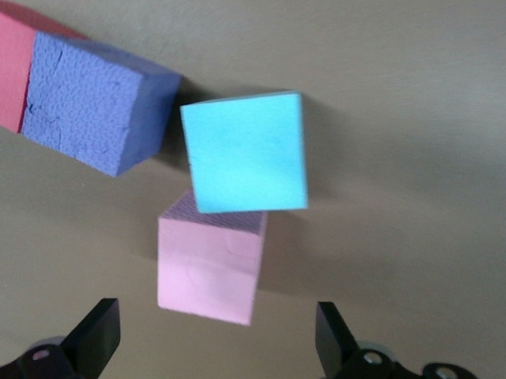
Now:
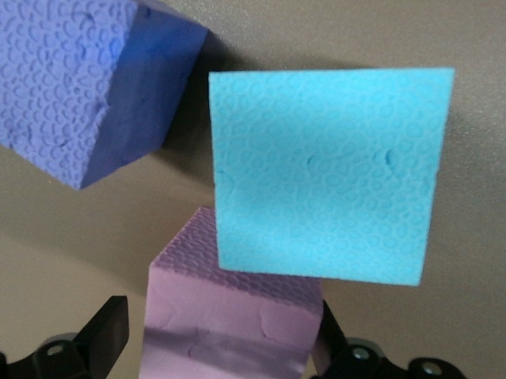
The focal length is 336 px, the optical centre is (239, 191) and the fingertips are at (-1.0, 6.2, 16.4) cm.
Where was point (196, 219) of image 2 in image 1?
[187, 196]
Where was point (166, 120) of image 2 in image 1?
[160, 133]
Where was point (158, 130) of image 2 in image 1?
[156, 140]
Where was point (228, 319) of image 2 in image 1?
[207, 245]
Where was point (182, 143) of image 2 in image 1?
[170, 149]
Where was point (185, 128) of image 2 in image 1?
[171, 139]
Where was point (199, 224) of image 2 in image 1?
[187, 198]
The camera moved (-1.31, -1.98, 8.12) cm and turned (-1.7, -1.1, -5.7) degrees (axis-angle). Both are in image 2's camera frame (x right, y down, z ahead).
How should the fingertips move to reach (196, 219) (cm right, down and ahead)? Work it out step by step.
Same point in image 1: (187, 196)
Lens distortion: small
With the camera's turn undone = (187, 196) rotated by (1.7, 1.1, 5.7) degrees = (194, 181)
Shift in y = 181 − 219 = -38 px
Pixels from centre = 181 − 191 = -10 px
Depth = (focal length × move down − pixels from centre × move ahead) / shift = (336 × (-1.98) − (-10) × 8.12) / (-38) = (-665.28 − (-81.2)) / (-38) = -584.08 / (-38) = 15.4 cm
Right of the camera = (x − centre x) × depth / focal length = (196 − 239) × 15.4 / 336 = -2.0 cm
Down from the camera = (y − centre y) × depth / focal length = (219 − 191) × 15.4 / 336 = 1.3 cm
Offset = (right, down, depth) − fingertips = (-2.0, 1.3, 15.4) − (-1.0, 6.2, 16.4) = (-1.0, -4.9, -1.0) cm
Would the fingertips close on that exact spot? no
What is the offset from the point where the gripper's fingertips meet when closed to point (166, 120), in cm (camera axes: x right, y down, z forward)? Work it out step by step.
Same point in image 1: (160, 133)
Lens distortion: small
With the camera's turn undone = (160, 133) rotated by (1.7, 1.1, 5.7) degrees = (173, 116)
Shift in x = 173 − 166 = 7 px, too small to triangulate
Depth ≈ 14.8 cm
Right of the camera = (x − centre x) × depth / focal length = (166 − 239) × 14.8 / 336 = -3.2 cm
Down from the camera = (y − centre y) × depth / focal length = (120 − 191) × 14.8 / 336 = -3.1 cm
Offset = (right, down, depth) − fingertips = (-3.2, -3.1, 14.8) − (-1.0, 6.2, 16.4) = (-2.2, -9.3, -1.6) cm
Would the fingertips close on that exact spot? no
